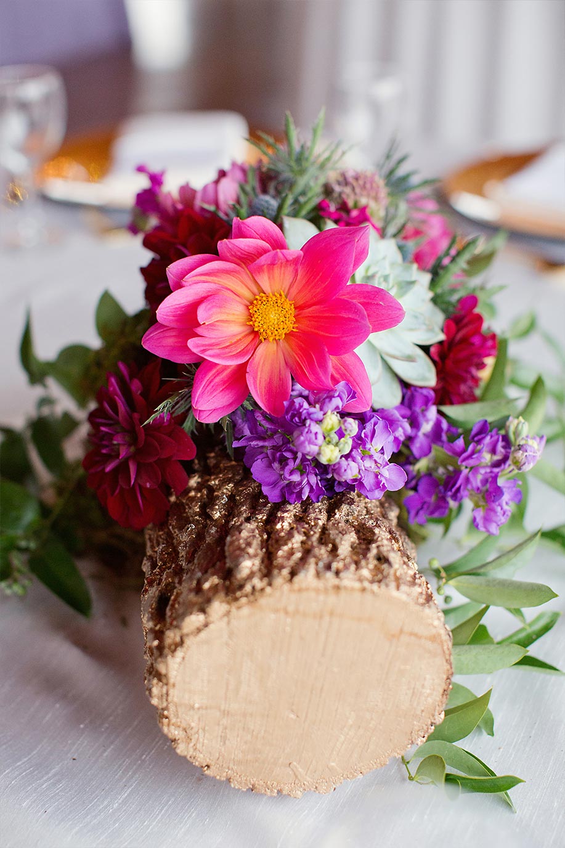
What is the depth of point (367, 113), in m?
1.170
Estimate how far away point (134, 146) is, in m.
1.108
